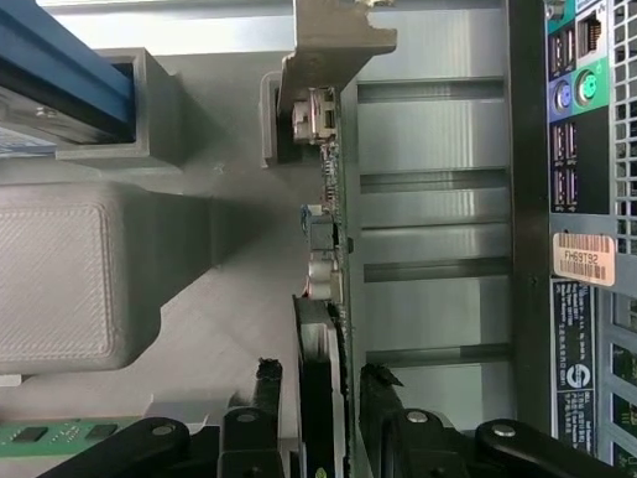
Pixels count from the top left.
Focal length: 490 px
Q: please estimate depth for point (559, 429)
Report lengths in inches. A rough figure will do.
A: 8 inches
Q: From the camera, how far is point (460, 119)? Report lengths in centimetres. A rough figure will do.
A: 22 centimetres
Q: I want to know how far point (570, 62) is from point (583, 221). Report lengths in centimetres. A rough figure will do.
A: 6 centimetres
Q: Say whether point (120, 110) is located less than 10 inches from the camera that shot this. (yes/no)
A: Yes
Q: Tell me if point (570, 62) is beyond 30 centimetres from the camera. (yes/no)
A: No
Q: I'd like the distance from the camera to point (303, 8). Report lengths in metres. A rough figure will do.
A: 0.09 metres
